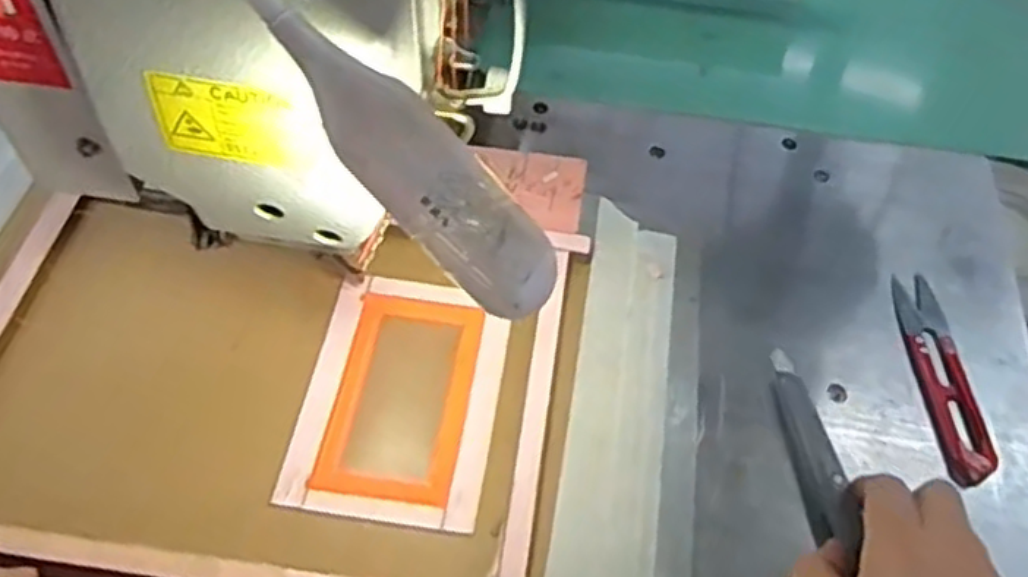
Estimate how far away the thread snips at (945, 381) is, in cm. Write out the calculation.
Opposite edges: (895, 278), (971, 487)
True size ≈ 11.8 cm
Apparent size = √((971 − 895)² + (487 − 278)²) = 222 px
Focal length ≈ 900 px
Distance from the camera = focal length × true size ÷ apparent size = 900 × 11.8 ÷ 222 = 47.8 cm
